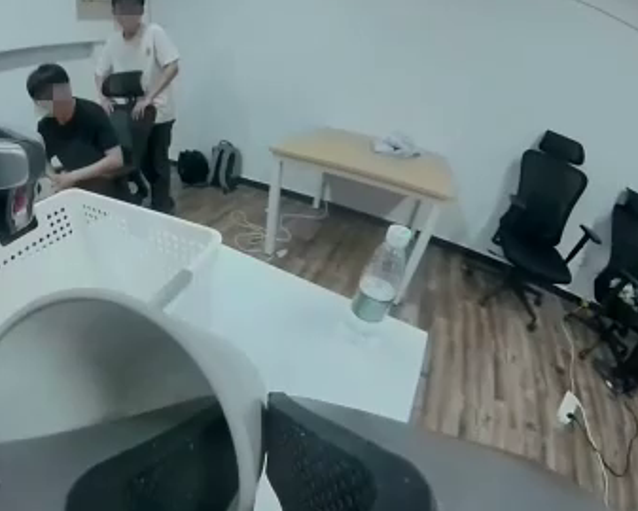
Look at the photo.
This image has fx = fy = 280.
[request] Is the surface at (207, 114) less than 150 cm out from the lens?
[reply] Nope.
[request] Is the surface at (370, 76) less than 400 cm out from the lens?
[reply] Yep.
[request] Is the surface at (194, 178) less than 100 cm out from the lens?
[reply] Nope.
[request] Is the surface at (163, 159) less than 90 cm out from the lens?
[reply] Nope.
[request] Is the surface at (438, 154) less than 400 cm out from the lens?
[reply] Yep.
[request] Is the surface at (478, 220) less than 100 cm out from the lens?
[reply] Nope.
